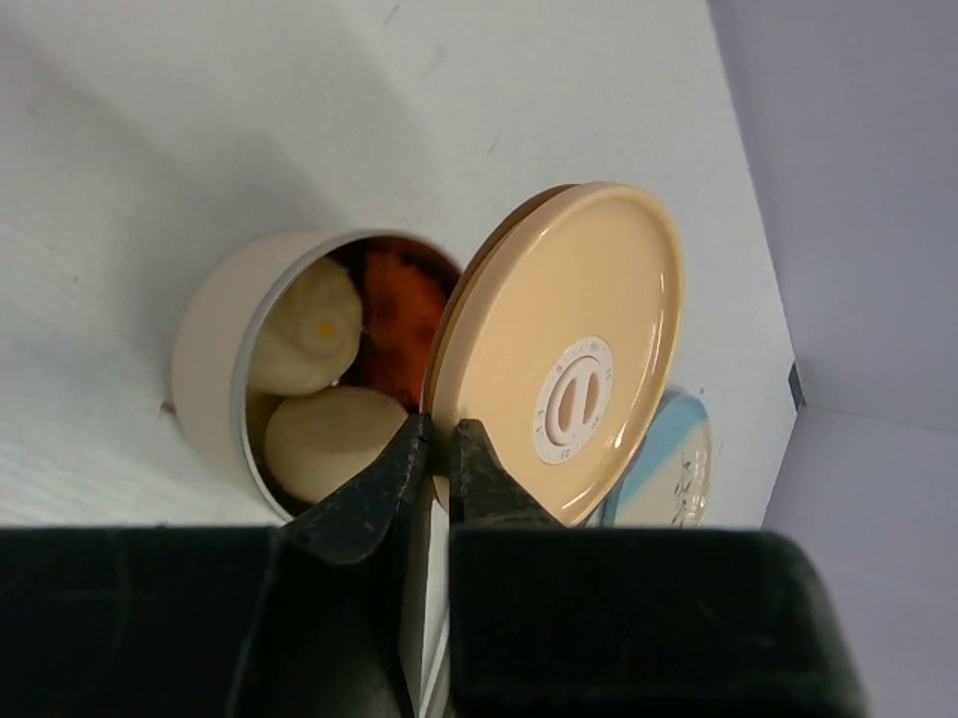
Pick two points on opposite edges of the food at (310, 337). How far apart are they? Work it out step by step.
Physical span ~ 5.3 cm
Edge pixels: (269, 392), (351, 283)
Span in the image = sqrt((351 - 269)**2 + (392 - 283)**2) = 136 px
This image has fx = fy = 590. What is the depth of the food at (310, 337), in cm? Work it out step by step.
Depth = focal length * physical span / span in the image = 590 * 5.3 / 136 = 23.0 cm
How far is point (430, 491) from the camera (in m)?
0.125
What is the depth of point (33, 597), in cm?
3.1
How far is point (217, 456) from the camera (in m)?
0.204
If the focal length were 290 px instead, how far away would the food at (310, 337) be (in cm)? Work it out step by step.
Depth = focal length * physical span / span in the image = 290 * 5.3 / 136 = 11.3 cm
